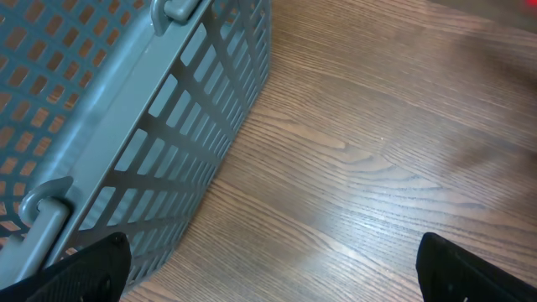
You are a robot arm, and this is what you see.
**Question:** On the wrist camera, does the arm need to shift up or down to be pointed dead at the grey plastic basket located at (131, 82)?
**Answer:** up

**Question:** In this picture, the grey plastic basket is left of the gripper or right?
**Answer:** left

